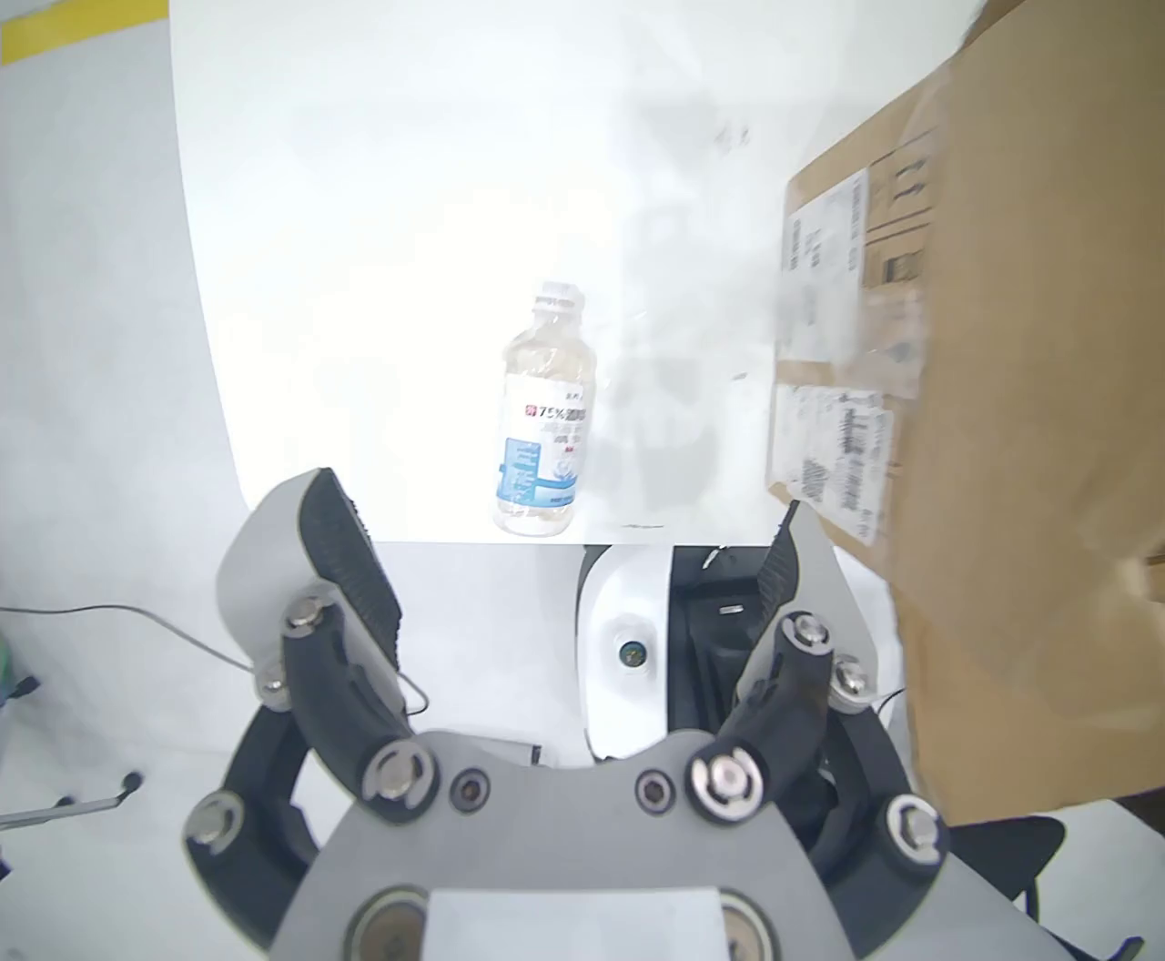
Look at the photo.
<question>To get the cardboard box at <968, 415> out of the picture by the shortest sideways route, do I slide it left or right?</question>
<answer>right</answer>
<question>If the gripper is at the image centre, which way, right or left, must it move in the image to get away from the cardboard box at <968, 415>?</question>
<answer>left</answer>
